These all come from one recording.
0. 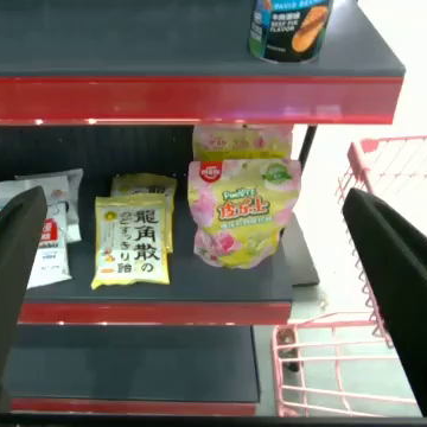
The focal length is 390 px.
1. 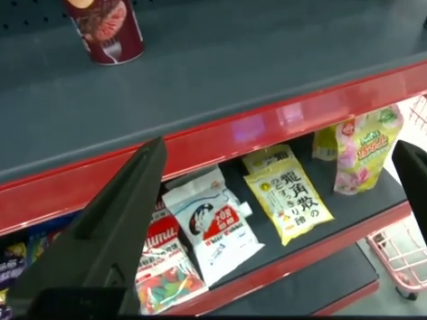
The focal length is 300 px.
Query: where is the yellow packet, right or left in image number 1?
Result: right
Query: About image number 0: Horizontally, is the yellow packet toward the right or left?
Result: left
